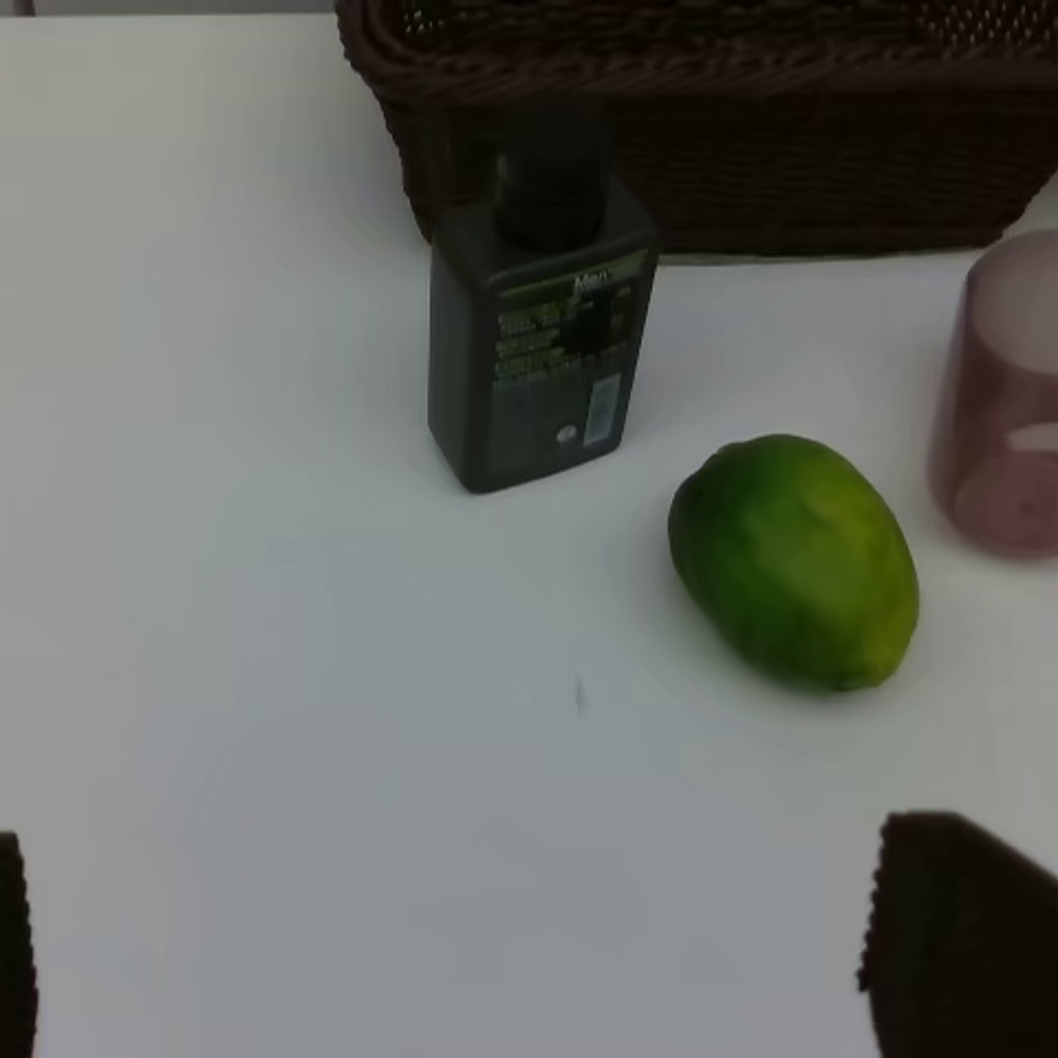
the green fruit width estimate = 51 mm
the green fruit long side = 72 mm
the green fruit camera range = 329 mm
